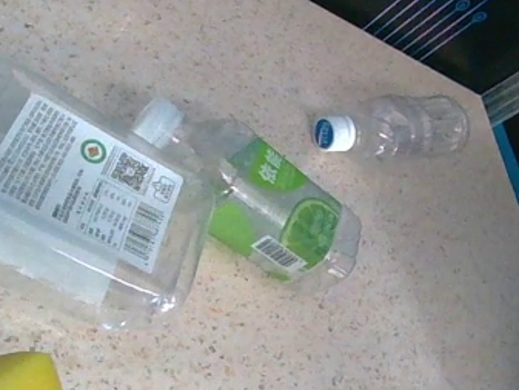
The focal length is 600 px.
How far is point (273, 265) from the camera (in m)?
0.386
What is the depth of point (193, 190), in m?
0.321
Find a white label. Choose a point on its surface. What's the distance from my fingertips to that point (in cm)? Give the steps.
Where the fingertips would meet: at (354, 387), depth ≈ 9.3 cm
White label: at (57, 167), depth ≈ 27.4 cm
Forward = object depth - fingertip depth = 27.4 - 9.3 = 18.1 cm
Right of the fingertips ≈ -13.4 cm
Down from the fingertips ≈ -3.4 cm
Distance = √(forward² + right² + down²) = √(18.1² + (-13.4)² + (-3.4)²) = 22.8 cm
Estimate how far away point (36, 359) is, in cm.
8.8
